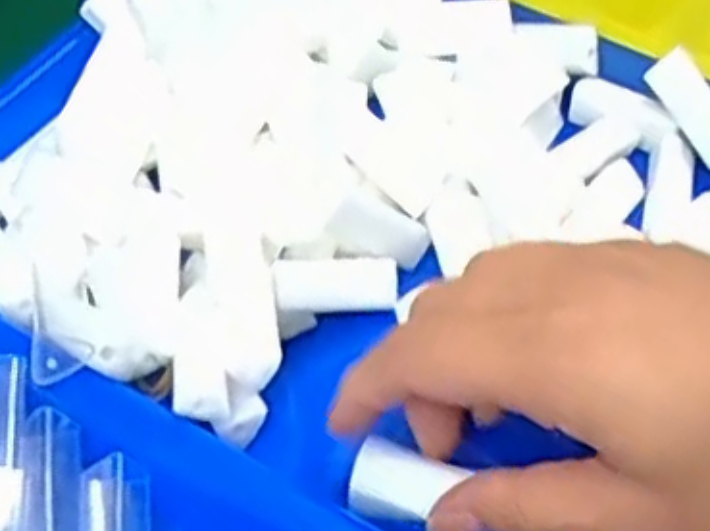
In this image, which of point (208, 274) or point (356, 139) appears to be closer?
point (208, 274)

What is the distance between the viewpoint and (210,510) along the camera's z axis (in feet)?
1.123

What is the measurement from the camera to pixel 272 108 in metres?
0.419

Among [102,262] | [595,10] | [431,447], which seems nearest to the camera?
[431,447]

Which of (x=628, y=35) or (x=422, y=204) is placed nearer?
(x=422, y=204)

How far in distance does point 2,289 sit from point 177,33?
126 millimetres

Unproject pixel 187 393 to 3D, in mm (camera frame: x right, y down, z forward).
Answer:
(-53, 41, 351)

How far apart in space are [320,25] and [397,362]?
7.42 inches

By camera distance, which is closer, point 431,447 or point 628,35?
point 431,447

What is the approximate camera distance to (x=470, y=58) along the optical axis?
45.0 centimetres

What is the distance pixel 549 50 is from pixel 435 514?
20.5 cm

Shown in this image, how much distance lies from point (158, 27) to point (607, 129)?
0.181m

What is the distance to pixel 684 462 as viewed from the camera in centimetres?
27.2

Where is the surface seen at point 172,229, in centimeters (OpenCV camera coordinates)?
(-6.3, -1.2, 38.8)

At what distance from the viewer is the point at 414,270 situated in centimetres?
40.5

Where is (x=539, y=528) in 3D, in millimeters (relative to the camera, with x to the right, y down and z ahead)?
(54, 77, 314)

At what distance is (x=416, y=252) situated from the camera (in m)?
0.400

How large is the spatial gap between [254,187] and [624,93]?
15.4 centimetres

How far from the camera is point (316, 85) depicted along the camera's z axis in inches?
16.95

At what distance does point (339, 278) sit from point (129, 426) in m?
0.091

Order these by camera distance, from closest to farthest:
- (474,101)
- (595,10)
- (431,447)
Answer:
1. (431,447)
2. (474,101)
3. (595,10)

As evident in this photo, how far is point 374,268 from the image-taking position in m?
0.395

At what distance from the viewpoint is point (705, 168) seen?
42.0 cm
